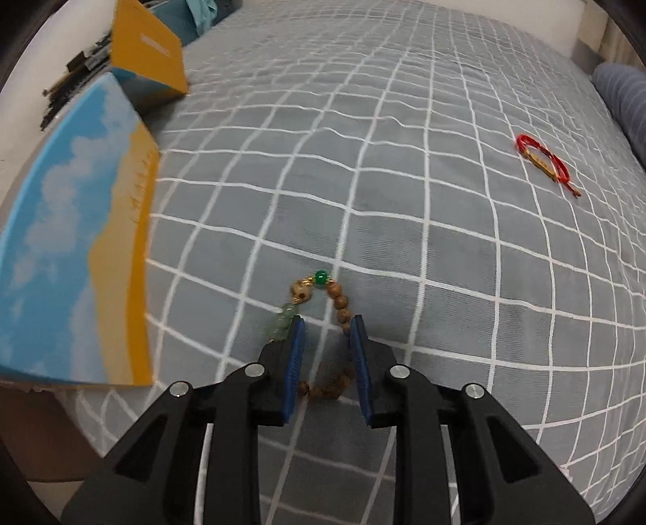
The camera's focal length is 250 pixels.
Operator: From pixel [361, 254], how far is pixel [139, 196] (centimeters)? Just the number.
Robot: 18.5
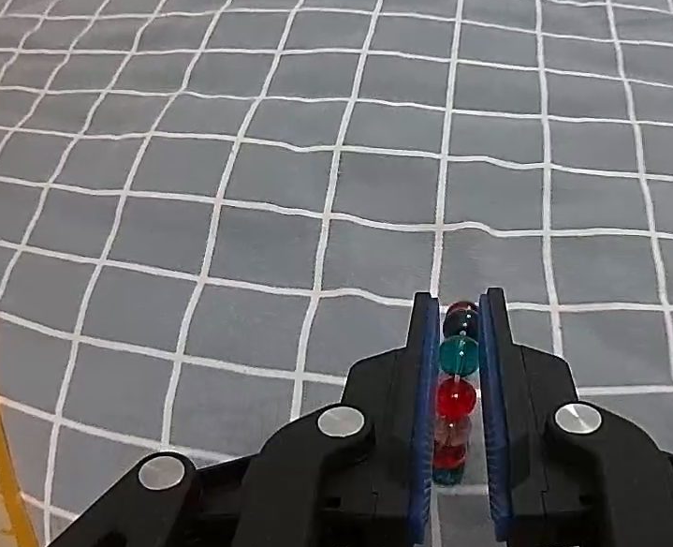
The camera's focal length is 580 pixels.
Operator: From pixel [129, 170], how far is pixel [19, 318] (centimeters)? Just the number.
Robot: 9.2
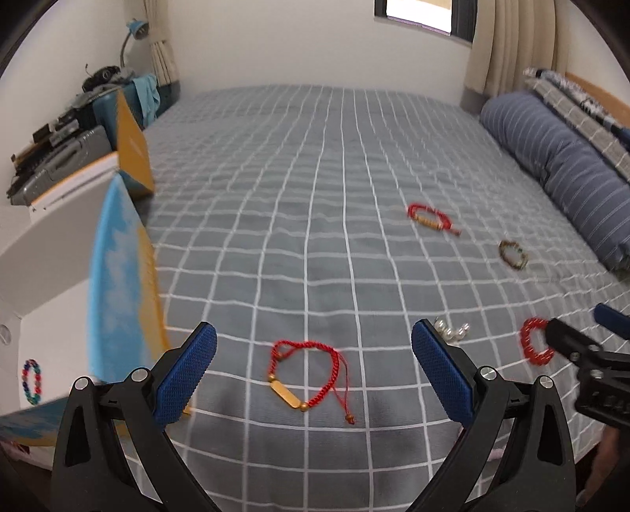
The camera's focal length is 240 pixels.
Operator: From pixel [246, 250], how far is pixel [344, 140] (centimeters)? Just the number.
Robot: 44.7
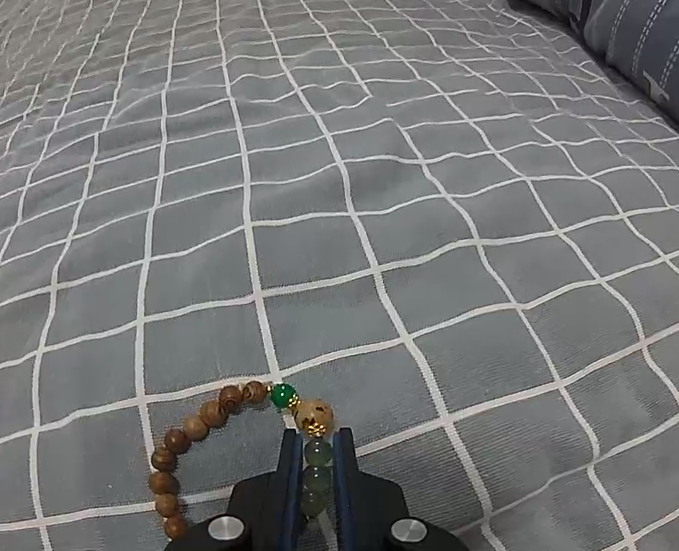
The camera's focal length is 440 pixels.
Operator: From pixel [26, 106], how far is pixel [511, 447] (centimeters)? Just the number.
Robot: 46.9
